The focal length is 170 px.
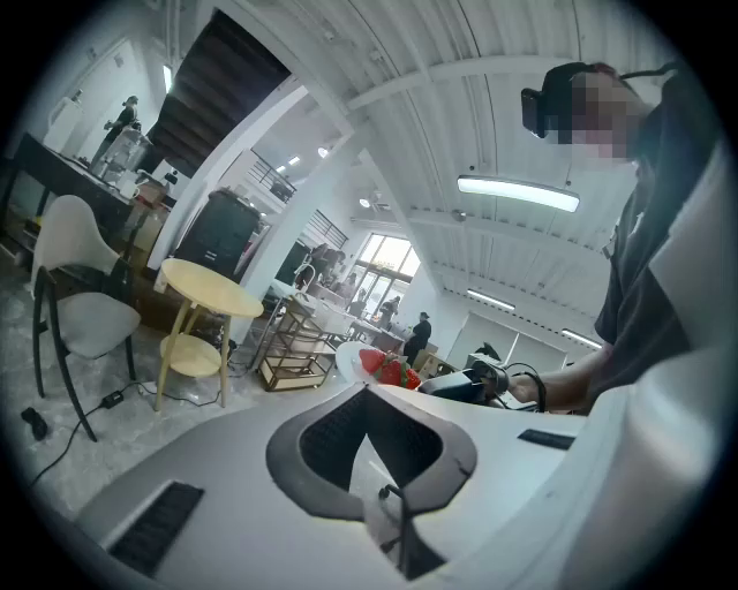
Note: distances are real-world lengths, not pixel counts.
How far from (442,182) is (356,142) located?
1090 millimetres

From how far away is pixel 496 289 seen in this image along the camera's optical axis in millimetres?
3088

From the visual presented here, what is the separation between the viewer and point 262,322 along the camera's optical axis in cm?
165.9

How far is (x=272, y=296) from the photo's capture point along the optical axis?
1.56m

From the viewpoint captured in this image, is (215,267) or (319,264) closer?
(215,267)

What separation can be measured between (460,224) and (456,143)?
1.06 meters

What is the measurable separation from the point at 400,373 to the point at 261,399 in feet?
4.51

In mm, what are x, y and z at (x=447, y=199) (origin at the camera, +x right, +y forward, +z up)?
(1032, 2018, 1245)

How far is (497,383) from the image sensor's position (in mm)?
206

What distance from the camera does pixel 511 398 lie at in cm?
18.8

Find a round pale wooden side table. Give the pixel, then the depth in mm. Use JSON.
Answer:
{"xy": [209, 289], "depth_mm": 664}

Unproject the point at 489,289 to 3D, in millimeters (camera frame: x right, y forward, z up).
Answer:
(2454, 3158, 90)

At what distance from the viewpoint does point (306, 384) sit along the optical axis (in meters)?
1.48

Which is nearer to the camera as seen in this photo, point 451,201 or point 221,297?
point 221,297

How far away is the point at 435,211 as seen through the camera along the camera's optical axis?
233.3cm

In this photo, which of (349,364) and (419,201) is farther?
(419,201)

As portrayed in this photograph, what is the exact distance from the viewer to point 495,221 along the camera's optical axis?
1.88 m

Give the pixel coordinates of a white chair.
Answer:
(81,311)

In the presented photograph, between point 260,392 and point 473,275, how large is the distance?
393.1 cm
